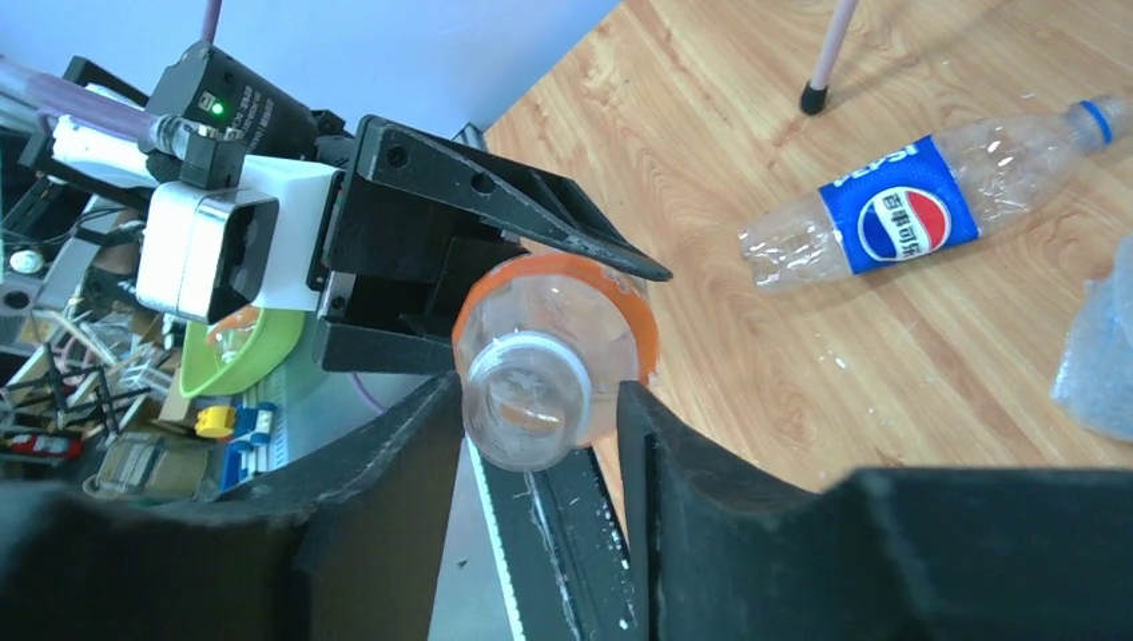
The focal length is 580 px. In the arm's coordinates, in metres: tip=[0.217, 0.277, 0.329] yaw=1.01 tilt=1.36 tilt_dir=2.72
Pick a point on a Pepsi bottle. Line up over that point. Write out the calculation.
Pepsi bottle: pixel (938, 194)
Spot straight below the gripper: (830, 507)
Offset right in the image ≈ 0.111 m
Offset up in the image ≈ 0.182 m
Image right, in the arm's axes = (cos(yaw), sin(yaw)) = (cos(1.01), sin(1.01)) = (0.532, 0.847)
Image up, in the arm's axes = (-sin(yaw), cos(yaw)) = (-0.847, 0.532)
Move = offset right × image right + offset up × image up = 0.111 × (0.532, 0.847) + 0.182 × (-0.847, 0.532) = (-0.095, 0.191) m
New position = tip + move = (0.217, 0.277) + (-0.095, 0.191) = (0.122, 0.468) m
Length of the move = √((-0.095)² + 0.191²) = 0.213 m
Lined up already (within 0.02 m)? 0.213 ≥ 0.02, so no
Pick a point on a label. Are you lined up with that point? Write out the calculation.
Label: pixel (894, 200)
Spot straight below the gripper: (830, 507)
Offset right in the image ≈ 0.087 m
Offset up in the image ≈ 0.183 m
Image right, in the arm's axes = (cos(yaw), sin(yaw)) = (cos(1.01), sin(1.01)) = (0.532, 0.847)
Image up, in the arm's axes = (-sin(yaw), cos(yaw)) = (-0.847, 0.532)
Move = offset right × image right + offset up × image up = 0.087 × (0.532, 0.847) + 0.183 × (-0.847, 0.532) = (-0.109, 0.171) m
New position = tip + move = (0.217, 0.277) + (-0.109, 0.171) = (0.108, 0.448) m
Length of the move = √((-0.109)² + 0.171²) = 0.203 m
Lined up (within 0.02 m)? 0.203 ≥ 0.02, so no
